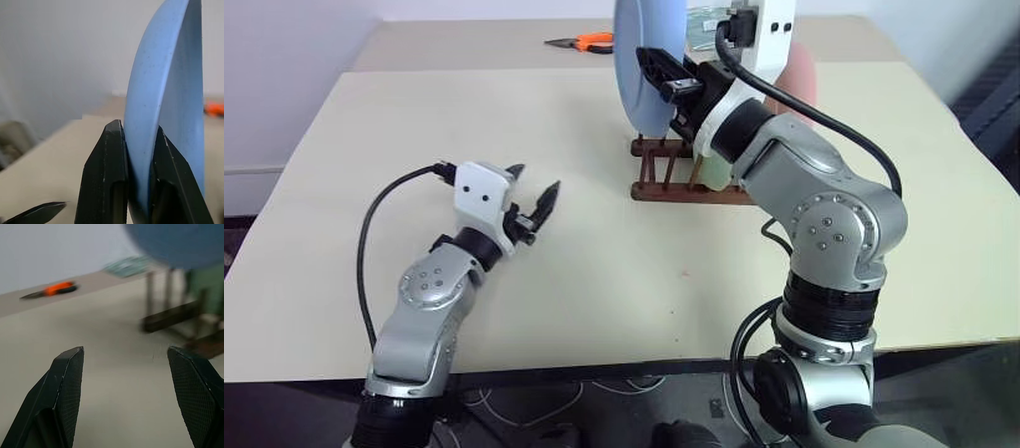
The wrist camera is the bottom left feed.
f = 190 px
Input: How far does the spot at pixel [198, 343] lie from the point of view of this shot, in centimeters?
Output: 23.5 centimeters.
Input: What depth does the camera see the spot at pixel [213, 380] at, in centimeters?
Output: I'd estimate 6.8 centimeters.
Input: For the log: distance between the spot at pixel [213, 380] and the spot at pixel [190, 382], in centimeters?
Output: 1.0 centimeters or so.
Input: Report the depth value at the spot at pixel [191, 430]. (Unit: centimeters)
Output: Approximately 7.6 centimeters.
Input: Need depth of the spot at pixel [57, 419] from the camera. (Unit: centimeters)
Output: It's about 6.1 centimeters away.
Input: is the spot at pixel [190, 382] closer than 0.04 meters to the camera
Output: no
